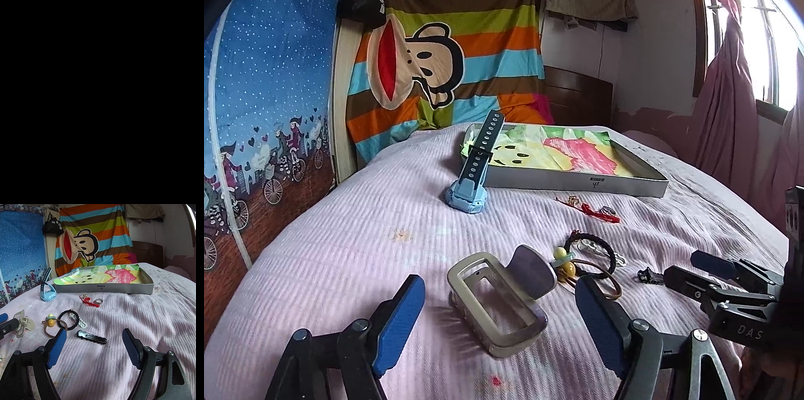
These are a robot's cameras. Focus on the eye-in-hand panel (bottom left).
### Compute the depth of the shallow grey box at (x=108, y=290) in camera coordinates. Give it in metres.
0.268m

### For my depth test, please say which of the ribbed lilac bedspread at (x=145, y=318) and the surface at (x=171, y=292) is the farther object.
the surface at (x=171, y=292)

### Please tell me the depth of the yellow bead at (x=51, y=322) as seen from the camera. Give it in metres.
0.180m

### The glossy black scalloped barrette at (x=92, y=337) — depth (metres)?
0.152m

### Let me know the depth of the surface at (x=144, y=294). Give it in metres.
0.249m

